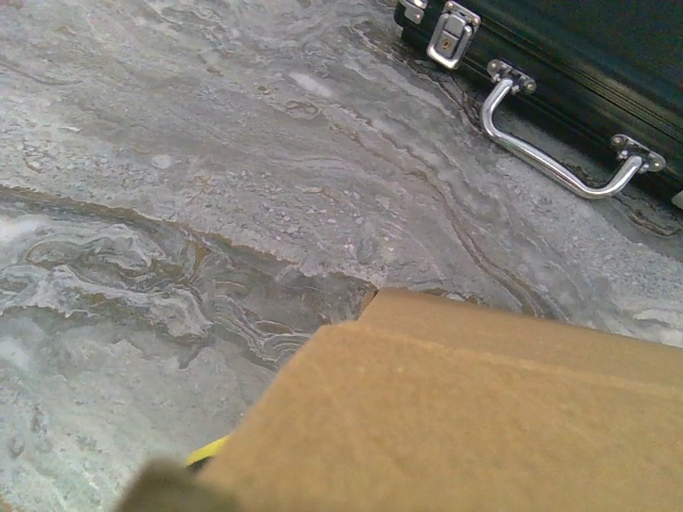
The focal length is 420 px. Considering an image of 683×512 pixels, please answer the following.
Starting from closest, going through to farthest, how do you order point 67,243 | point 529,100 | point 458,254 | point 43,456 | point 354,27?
point 43,456
point 67,243
point 458,254
point 529,100
point 354,27

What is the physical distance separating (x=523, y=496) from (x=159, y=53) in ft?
1.015

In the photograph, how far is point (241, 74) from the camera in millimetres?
276

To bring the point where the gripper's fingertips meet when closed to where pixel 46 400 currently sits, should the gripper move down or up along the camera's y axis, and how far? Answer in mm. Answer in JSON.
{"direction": "down", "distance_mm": 22}

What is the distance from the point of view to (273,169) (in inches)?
9.52

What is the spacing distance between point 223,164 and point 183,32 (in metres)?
0.122

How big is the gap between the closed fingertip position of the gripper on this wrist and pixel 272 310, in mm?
113

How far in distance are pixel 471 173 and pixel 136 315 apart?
0.209 metres

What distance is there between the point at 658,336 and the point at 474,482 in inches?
9.38

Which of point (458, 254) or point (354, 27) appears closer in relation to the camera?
point (458, 254)

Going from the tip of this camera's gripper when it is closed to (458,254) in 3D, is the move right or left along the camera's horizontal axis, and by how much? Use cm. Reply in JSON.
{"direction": "right", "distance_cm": 6.2}

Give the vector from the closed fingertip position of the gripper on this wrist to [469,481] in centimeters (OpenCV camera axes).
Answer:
(1.6, -0.4, -3.6)

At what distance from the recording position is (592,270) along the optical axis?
0.815 feet

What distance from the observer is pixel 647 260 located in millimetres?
260

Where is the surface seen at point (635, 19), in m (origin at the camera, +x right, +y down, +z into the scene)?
(0.192, -0.158, 0.276)

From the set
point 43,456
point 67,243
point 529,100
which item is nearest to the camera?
point 43,456

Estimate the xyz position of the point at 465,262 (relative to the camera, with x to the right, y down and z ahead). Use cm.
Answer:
(6.7, 0.4, 23.4)

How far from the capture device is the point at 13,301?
18.0 centimetres

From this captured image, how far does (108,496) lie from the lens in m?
0.153

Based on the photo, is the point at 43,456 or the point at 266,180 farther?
the point at 266,180

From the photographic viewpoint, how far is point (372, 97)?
0.289 m

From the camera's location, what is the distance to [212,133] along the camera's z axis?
0.809 feet

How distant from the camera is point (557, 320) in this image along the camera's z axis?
0.739 feet

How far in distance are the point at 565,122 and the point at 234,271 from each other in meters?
0.241

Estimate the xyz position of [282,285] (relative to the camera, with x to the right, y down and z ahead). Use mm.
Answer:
(-32, 14, 207)

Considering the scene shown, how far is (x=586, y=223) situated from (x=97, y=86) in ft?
1.032
